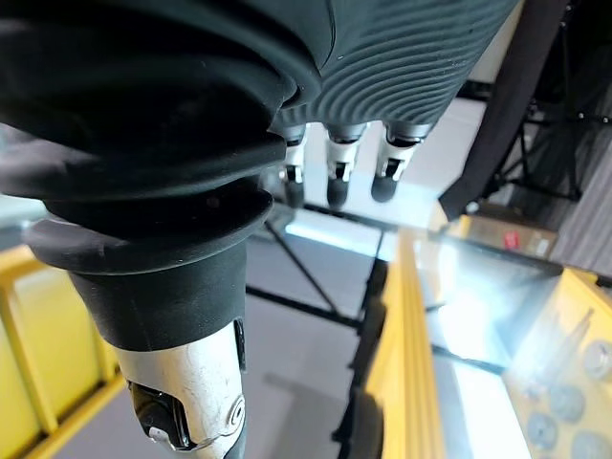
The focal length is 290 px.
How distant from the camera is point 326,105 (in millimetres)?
94

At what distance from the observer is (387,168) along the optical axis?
168 mm

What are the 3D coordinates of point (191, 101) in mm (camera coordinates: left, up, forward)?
(18, 24, 49)

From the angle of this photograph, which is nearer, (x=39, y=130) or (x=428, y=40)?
(x=39, y=130)

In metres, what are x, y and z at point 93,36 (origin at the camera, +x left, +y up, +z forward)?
(0.030, 0.030, 0.041)

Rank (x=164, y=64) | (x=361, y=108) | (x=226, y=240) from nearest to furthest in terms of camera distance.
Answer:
(x=164, y=64), (x=226, y=240), (x=361, y=108)

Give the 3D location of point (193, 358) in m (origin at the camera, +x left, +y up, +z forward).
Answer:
(0.030, -0.034, 0.083)

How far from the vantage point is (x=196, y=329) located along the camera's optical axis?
8.1cm

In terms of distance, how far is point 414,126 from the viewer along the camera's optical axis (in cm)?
11.9

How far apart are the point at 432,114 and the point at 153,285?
0.111 m

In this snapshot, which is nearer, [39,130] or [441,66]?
[39,130]

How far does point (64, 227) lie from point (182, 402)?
58 millimetres

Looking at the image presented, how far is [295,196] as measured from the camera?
8.04 inches

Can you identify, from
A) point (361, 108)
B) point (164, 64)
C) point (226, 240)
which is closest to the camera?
point (164, 64)

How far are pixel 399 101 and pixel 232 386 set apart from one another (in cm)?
11.3

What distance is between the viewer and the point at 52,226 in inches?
2.38

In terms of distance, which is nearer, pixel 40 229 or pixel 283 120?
pixel 40 229

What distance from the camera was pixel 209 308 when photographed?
0.080 metres

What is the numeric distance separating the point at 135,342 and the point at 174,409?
2.4cm

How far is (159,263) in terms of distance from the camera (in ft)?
0.196

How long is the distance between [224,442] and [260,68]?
0.109 metres

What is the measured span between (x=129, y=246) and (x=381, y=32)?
0.251ft

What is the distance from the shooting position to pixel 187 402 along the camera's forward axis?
0.085 m
